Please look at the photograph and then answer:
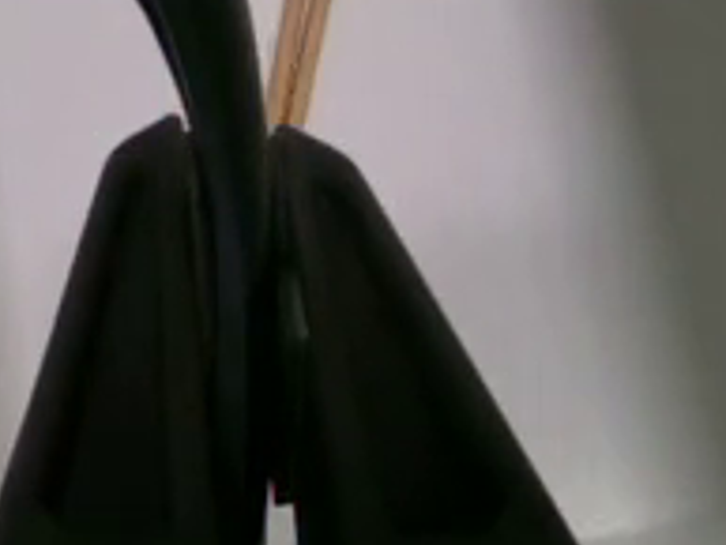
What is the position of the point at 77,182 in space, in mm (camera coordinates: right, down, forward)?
(-92, -28, 377)

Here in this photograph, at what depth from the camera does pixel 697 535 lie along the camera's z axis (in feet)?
1.204

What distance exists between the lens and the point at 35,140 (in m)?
0.376

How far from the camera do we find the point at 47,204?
37.4 cm

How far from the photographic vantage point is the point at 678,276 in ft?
1.350

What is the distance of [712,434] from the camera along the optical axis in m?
0.406

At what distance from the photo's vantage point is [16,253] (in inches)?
14.57

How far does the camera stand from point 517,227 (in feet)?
1.322

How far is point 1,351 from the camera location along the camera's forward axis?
36.5 centimetres

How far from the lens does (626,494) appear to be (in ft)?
1.304
